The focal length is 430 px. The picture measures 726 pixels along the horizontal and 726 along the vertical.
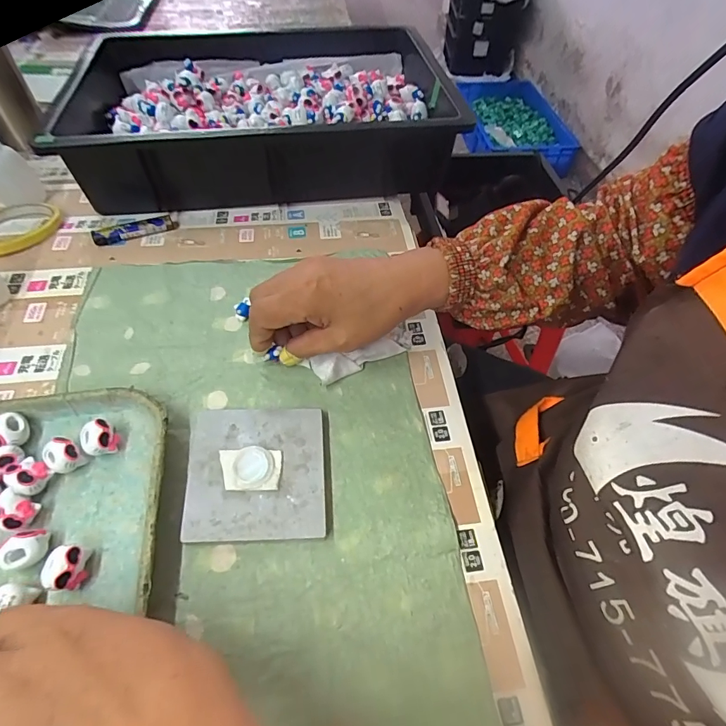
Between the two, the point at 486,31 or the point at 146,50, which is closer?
the point at 146,50

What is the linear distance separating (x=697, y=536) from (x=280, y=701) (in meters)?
0.239

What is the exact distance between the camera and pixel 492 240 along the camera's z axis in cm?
32.8

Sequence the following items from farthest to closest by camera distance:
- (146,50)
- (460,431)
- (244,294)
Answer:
(146,50), (244,294), (460,431)

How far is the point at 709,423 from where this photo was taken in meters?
0.200

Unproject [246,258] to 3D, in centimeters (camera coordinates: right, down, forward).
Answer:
(-12.3, -11.1, 45.1)

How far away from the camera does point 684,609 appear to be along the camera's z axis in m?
0.197

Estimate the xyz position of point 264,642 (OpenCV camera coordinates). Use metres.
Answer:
(-0.061, 0.172, 0.262)

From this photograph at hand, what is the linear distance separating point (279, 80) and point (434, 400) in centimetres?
49.3

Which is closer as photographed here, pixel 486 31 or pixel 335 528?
pixel 335 528

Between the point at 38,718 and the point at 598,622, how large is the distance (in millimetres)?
285

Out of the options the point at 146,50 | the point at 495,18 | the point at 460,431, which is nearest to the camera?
the point at 460,431

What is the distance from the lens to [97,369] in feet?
1.179

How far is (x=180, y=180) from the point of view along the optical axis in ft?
1.487

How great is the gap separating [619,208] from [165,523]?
0.418m

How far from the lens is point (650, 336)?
0.233 m

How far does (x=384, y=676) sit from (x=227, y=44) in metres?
0.707

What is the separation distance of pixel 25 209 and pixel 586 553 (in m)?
0.619

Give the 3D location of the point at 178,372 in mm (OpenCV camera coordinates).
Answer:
(-157, 8, 363)

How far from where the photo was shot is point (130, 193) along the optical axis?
457 millimetres

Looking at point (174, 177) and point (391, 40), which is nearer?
point (174, 177)

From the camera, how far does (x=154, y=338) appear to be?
383 mm

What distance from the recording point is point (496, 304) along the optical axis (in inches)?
13.24
